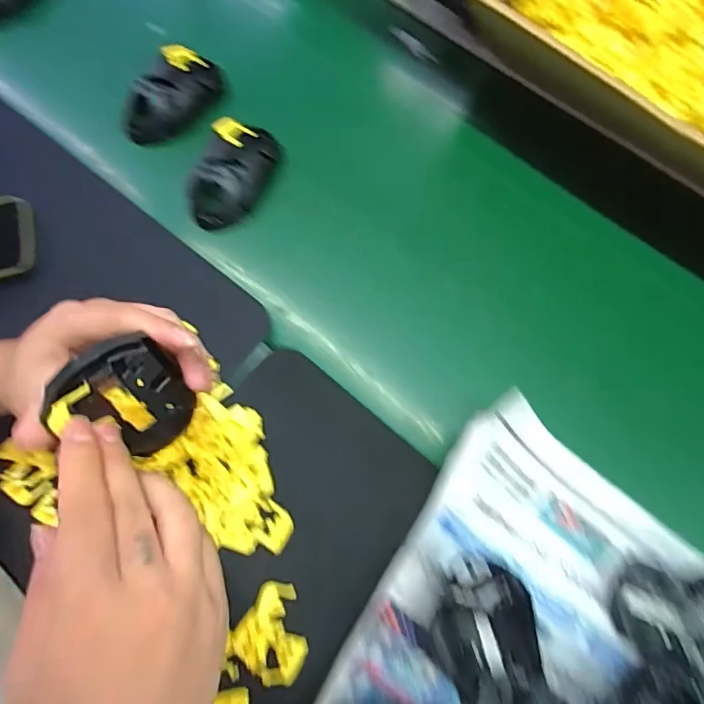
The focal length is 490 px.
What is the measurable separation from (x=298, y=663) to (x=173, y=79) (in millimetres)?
543

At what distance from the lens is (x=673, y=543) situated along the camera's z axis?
0.39 m

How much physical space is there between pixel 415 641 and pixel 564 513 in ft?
0.50

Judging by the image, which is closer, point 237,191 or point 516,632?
point 516,632

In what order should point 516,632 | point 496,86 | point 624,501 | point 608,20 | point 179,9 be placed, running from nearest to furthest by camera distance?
1. point 516,632
2. point 624,501
3. point 608,20
4. point 496,86
5. point 179,9

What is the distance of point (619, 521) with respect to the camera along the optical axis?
1.307ft

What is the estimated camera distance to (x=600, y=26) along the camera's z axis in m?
0.44

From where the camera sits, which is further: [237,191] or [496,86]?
[496,86]

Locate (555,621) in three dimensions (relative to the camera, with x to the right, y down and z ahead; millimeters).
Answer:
(153, 201, 374)

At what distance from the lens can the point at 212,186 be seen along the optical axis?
463 millimetres

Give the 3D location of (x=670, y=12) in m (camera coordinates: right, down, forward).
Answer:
(0.283, -0.302, 0.432)

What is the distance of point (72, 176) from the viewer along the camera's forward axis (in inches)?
18.39

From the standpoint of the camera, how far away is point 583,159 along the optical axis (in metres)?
0.55

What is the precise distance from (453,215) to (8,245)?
49.7 centimetres

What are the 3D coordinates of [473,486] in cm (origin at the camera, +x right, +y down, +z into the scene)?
(9.3, 10.3, 37.9)

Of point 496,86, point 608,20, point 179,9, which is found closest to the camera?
point 608,20

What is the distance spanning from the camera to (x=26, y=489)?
393 mm

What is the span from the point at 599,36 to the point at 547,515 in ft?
1.38

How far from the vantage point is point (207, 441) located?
396mm

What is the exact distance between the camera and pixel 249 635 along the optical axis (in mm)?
365

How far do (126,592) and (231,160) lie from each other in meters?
0.38

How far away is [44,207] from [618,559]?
60.3cm

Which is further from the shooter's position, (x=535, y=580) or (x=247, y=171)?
(x=247, y=171)
